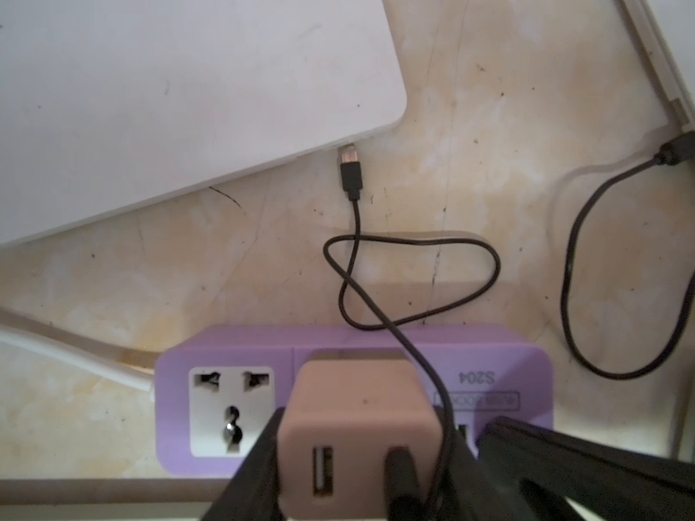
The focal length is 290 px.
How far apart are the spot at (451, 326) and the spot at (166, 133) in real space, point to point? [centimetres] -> ~15.4 cm.
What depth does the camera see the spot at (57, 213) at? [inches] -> ~5.3 in.
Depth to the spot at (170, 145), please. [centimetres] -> ~13.1 cm.
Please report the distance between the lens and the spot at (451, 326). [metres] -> ~0.140 m.
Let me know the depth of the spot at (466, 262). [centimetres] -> ~14.1 cm.
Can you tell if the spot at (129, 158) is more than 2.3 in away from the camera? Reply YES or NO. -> YES.
